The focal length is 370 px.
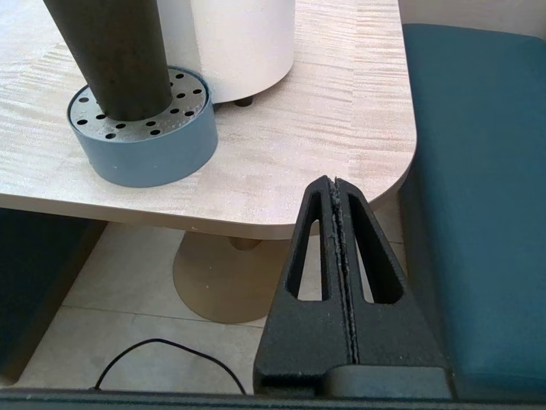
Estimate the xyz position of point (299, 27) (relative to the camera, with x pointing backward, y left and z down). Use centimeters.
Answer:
(-54.3, -4.0, -26.5)

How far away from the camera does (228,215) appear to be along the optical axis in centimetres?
30.7

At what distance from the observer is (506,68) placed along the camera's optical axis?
105.4 cm

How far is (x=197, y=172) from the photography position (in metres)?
0.342

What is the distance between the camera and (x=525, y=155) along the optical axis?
31.48 inches

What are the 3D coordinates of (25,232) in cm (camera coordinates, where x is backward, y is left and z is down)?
(-87.9, 57.1, 6.4)

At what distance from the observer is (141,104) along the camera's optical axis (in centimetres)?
30.7

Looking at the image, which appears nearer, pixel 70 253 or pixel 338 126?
pixel 338 126

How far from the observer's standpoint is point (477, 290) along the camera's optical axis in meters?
0.588

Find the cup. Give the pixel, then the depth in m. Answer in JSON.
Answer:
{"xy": [111, 53], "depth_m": 0.268}

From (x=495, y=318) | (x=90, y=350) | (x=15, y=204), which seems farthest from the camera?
(x=90, y=350)

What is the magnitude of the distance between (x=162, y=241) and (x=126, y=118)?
95.4 centimetres

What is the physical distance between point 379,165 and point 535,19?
130.0cm

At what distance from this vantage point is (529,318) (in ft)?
1.807

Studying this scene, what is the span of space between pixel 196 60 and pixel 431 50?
40.35 inches

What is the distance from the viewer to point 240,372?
0.947 m

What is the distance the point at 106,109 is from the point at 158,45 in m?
0.070

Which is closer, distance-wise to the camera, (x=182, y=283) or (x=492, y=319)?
(x=492, y=319)
